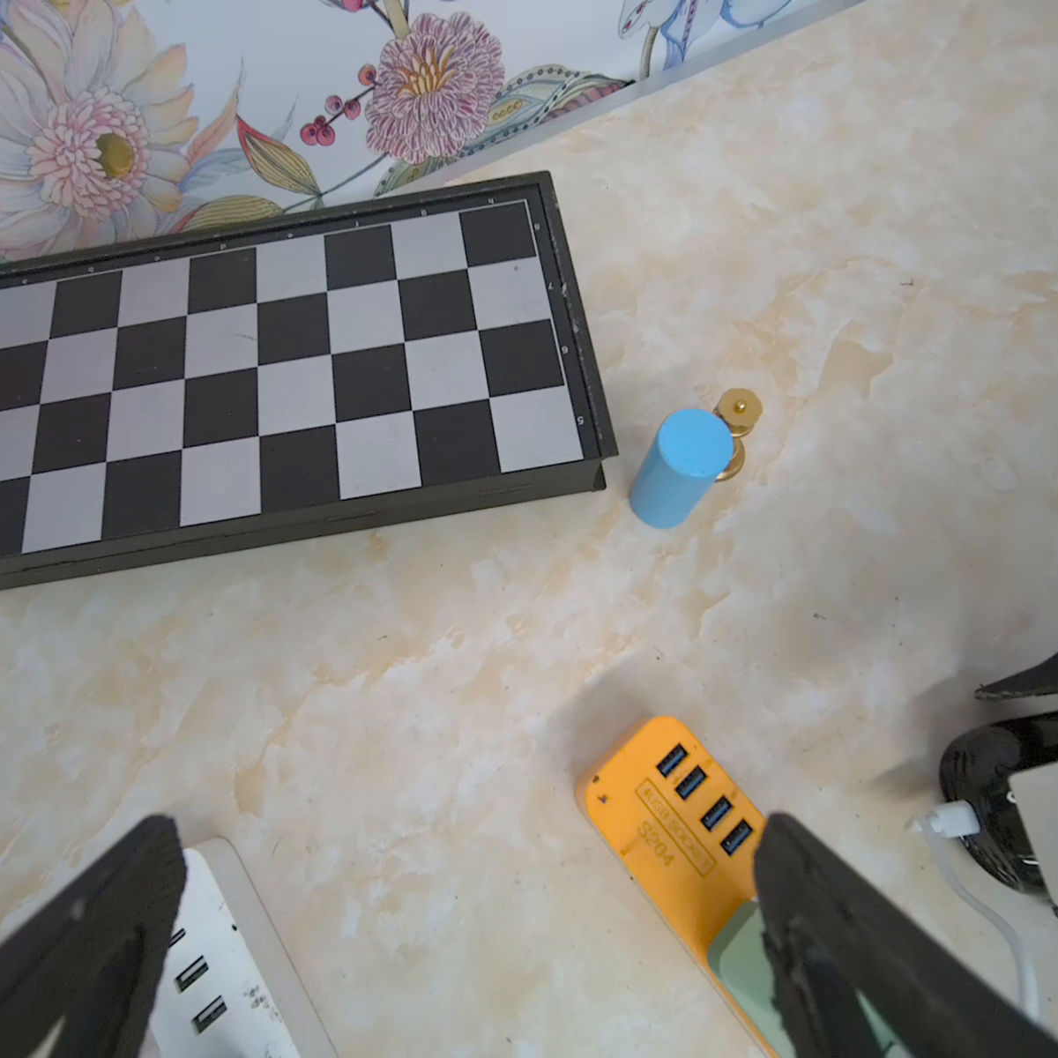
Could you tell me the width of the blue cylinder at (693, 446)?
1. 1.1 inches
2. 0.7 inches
1. 1.1 inches
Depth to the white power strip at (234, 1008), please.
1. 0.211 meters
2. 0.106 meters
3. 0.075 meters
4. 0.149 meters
1. 0.211 meters
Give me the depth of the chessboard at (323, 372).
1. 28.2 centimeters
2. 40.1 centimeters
1. 28.2 centimeters
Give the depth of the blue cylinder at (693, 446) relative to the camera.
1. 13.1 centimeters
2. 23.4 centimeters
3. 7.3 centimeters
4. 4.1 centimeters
2. 23.4 centimeters
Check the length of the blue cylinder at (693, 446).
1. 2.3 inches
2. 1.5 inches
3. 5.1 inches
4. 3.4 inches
1. 2.3 inches
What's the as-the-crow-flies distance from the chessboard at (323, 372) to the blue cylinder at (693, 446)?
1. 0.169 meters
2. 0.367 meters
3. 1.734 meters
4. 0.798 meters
1. 0.169 meters
